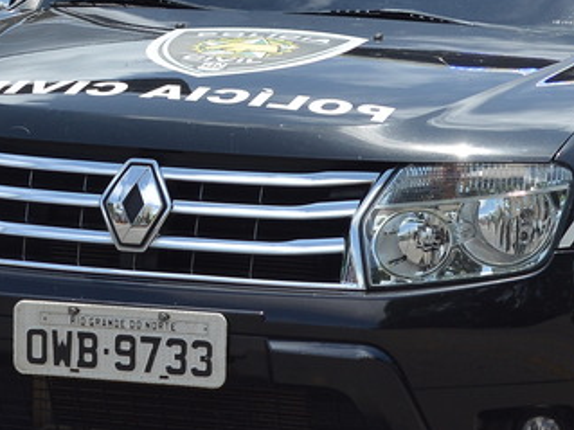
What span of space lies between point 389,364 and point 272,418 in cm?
26

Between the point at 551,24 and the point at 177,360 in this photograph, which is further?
the point at 551,24

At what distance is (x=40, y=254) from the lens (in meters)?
4.73

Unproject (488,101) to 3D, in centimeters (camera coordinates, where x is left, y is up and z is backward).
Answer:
(-38, 22, -481)

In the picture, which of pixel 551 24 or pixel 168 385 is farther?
pixel 551 24

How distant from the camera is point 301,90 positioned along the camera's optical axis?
4.83 m

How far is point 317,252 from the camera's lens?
15.0 feet

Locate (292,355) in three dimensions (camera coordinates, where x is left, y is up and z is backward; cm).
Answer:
(-1, -25, -451)

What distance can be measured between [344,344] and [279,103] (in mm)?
513

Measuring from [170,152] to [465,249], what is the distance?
0.57m

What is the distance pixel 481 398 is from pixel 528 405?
0.32 ft

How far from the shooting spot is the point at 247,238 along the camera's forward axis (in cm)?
460

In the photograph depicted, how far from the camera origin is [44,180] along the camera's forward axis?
476 cm

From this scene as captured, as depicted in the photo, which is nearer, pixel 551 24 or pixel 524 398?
pixel 524 398

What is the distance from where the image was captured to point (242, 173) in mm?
4629

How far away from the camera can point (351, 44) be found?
17.1 feet

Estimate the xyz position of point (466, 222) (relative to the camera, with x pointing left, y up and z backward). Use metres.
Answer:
(-0.33, -0.01, -4.58)

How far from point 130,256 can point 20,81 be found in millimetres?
537

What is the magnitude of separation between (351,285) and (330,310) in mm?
65

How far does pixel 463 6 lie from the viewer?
18.2 feet

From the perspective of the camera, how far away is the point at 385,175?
4582 millimetres
